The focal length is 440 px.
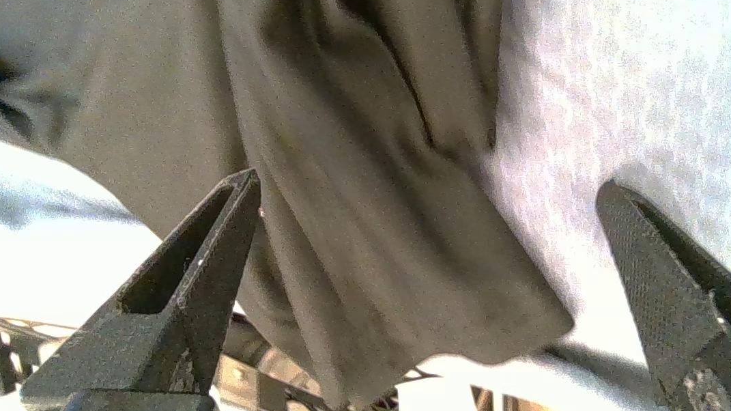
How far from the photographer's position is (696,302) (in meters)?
0.075

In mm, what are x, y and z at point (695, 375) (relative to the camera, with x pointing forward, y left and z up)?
(75, -60, -31)

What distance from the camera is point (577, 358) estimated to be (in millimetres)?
143

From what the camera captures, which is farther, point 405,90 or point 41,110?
point 41,110

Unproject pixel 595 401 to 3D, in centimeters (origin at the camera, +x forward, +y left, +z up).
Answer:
(14.4, -7.8, -6.7)

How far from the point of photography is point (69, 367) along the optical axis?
67 mm

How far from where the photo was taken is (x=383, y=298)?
15.8 cm

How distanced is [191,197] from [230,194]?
0.094 meters

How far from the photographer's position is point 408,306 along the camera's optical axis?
0.497ft

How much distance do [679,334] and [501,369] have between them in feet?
0.287

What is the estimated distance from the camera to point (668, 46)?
4.15 inches

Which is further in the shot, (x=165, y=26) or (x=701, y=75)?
(x=165, y=26)

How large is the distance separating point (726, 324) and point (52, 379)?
0.105m

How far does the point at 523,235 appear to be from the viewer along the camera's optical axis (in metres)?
0.138

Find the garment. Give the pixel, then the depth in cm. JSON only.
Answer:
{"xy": [364, 162], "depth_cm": 12.5}

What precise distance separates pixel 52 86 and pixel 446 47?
0.709 ft

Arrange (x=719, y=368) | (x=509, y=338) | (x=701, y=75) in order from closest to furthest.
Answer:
(x=719, y=368)
(x=701, y=75)
(x=509, y=338)

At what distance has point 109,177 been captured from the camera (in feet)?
0.714
